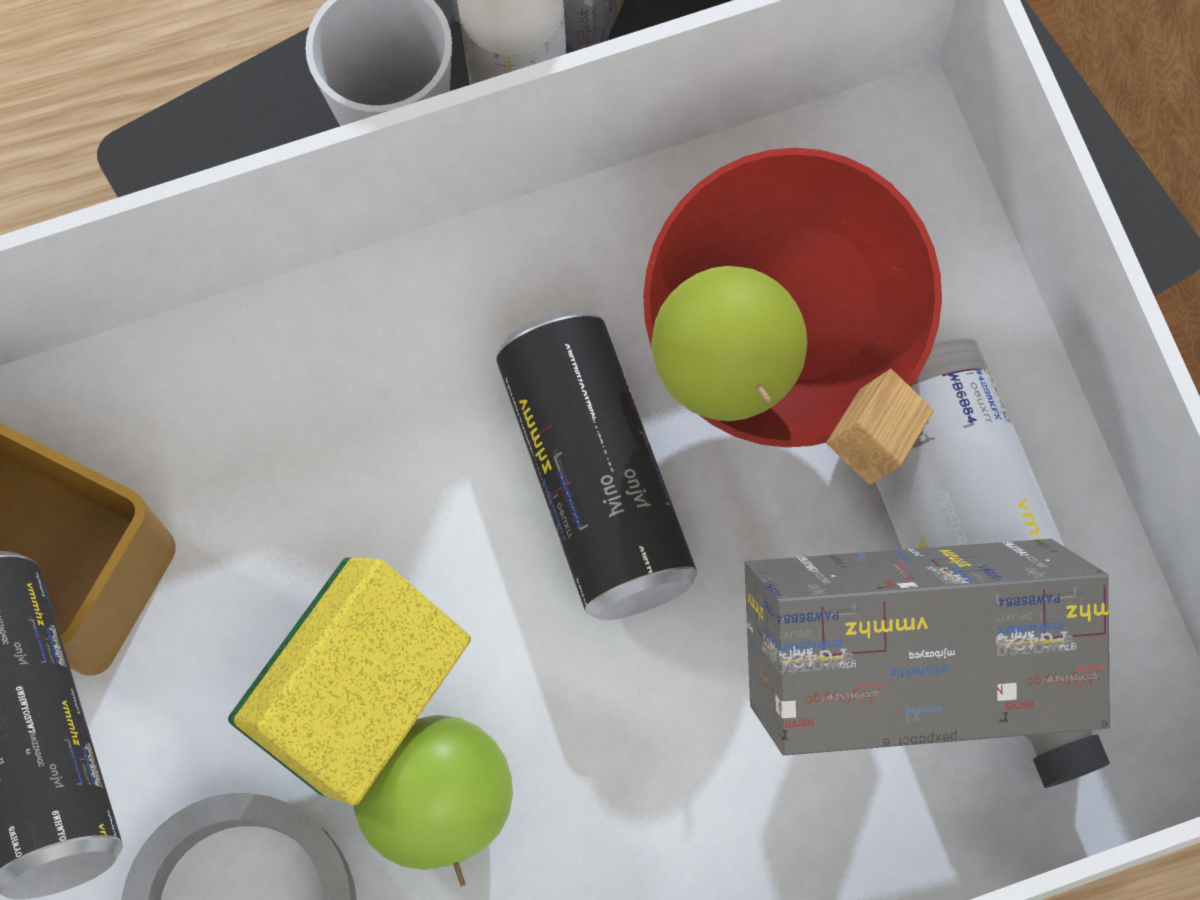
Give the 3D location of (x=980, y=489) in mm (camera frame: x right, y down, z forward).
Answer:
(164, 17, 930)

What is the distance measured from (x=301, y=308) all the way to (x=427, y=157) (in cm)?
10.9

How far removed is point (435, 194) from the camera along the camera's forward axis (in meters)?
1.009

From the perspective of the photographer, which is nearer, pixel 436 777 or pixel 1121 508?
pixel 436 777

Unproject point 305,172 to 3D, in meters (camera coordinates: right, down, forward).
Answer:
(-0.129, -0.121, 0.942)

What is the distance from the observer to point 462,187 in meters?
1.012

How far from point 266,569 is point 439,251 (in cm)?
17.5

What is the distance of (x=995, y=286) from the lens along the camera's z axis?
102.8 cm

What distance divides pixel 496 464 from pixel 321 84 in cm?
19.2

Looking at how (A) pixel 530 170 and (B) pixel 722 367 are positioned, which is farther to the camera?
(A) pixel 530 170

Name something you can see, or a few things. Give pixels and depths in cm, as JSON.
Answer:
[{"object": "sponge", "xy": [350, 679], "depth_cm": 88.6}, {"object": "box", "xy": [927, 645], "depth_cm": 83.2}]

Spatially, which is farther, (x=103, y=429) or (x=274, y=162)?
(x=103, y=429)

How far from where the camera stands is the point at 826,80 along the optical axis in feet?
3.410

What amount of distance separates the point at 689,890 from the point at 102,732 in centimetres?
27.3

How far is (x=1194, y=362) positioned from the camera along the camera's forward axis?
190.6 centimetres

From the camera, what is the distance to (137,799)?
96.2 cm

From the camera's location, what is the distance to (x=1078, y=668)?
84.1 centimetres

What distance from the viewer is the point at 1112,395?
97.3 cm
